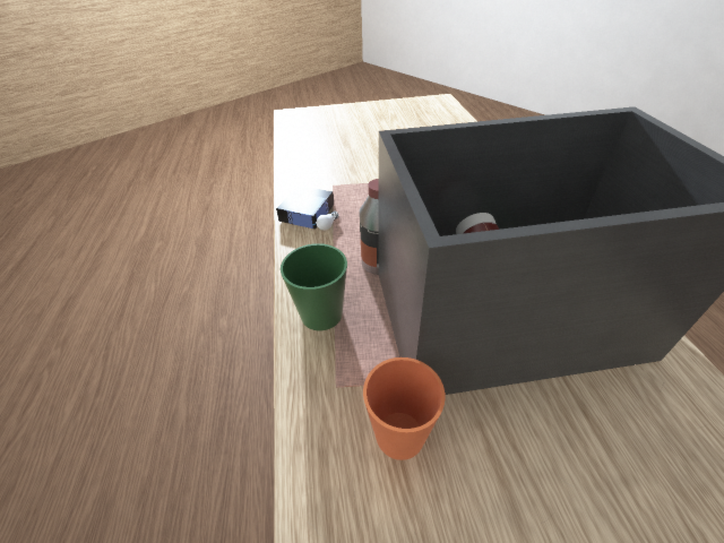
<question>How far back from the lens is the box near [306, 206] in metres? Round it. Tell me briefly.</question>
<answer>Estimated at 0.65 metres.</answer>
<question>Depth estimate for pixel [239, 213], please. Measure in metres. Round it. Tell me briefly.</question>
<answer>Looks like 2.25 metres.</answer>
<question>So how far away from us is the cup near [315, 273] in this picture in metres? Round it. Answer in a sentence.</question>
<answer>The camera is 0.50 metres from the cup near [315, 273].</answer>
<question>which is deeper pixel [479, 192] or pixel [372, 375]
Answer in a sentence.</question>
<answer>Pixel [479, 192] sits farther back.</answer>
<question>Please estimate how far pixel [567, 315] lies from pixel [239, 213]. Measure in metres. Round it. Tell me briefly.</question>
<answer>Around 2.14 metres.</answer>
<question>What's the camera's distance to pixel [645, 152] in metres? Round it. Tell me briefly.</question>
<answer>About 0.42 metres from the camera.</answer>
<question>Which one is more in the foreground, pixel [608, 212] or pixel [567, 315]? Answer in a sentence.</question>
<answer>Pretty sure it's pixel [567, 315].</answer>
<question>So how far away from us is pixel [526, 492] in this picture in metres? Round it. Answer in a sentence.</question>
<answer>It's about 0.36 metres away.</answer>
